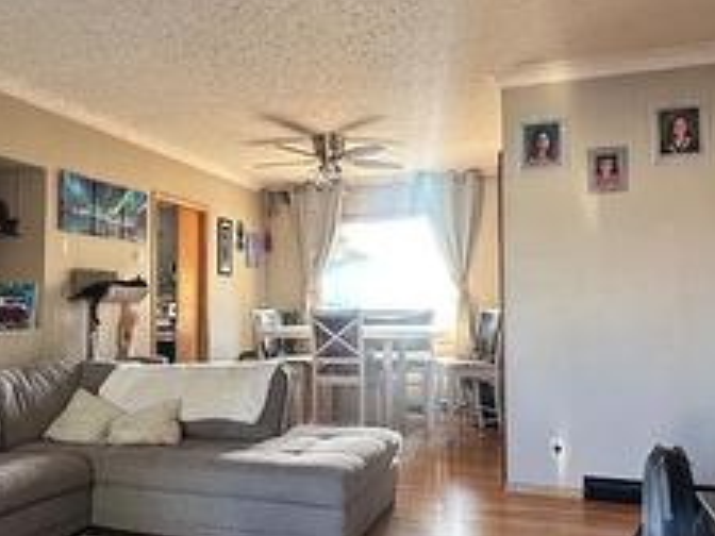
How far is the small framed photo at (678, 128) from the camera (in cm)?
368.0
